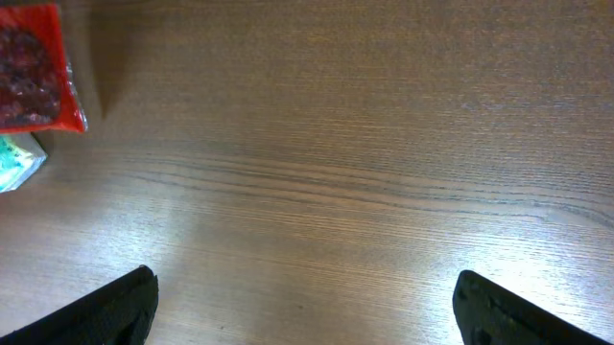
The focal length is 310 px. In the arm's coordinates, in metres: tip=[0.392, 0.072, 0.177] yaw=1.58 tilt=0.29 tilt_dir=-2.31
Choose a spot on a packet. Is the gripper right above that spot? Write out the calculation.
Packet: at (39, 103)
Going straight down, the gripper lands at: (351, 164)
Gap right in the image ≈ -0.275 m
Gap up in the image ≈ 0.051 m
Image right, in the arm's axes = (cos(yaw), sin(yaw)) = (cos(1.58), sin(1.58)) = (-0.009, 1.000)
Image up, in the arm's axes = (-sin(yaw), cos(yaw)) = (-1.000, -0.009)
Move = gap right × image right + gap up × image up = -0.275 × (-0.009, 1.000) + 0.051 × (-1.000, -0.009) = (-0.049, -0.275) m
New position = tip + move = (0.392, 0.072) + (-0.049, -0.275) = (0.343, -0.203) m
Distance to move = √((-0.049)² + (-0.275)²) = 0.279 m
Lined up (within 0.02 m)? 0.279 ≥ 0.02, so no
